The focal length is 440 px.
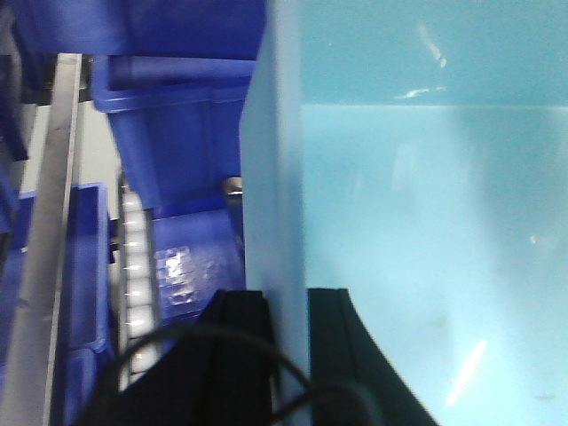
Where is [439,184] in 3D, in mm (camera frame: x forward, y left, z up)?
(225, -85, 5)

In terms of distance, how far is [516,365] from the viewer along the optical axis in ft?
0.661

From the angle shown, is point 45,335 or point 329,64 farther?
point 45,335

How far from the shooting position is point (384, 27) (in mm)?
189

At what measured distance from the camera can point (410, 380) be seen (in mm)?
197

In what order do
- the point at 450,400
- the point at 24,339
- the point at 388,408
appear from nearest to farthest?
the point at 388,408, the point at 450,400, the point at 24,339

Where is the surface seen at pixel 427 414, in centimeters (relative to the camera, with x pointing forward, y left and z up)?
(6.6, -2.3, -3.3)

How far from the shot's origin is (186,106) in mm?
456

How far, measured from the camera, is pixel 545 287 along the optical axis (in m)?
0.213

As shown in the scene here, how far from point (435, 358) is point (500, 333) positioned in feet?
0.112

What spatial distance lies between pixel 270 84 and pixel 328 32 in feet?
0.303

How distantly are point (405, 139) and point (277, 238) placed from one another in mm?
151

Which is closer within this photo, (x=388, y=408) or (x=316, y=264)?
(x=388, y=408)

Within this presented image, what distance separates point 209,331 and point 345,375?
0.029 meters

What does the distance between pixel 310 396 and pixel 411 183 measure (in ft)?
0.560

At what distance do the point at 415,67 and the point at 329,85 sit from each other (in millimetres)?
42

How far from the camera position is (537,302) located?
0.691ft

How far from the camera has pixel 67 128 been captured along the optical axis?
0.575 m

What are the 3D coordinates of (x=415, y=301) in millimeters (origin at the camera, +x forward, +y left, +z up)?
(208, -67, -51)

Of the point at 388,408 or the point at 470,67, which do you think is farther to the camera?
the point at 470,67

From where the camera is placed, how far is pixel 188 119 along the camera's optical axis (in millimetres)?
470

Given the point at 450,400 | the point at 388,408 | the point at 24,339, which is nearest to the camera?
the point at 388,408

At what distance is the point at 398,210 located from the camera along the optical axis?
0.726 ft
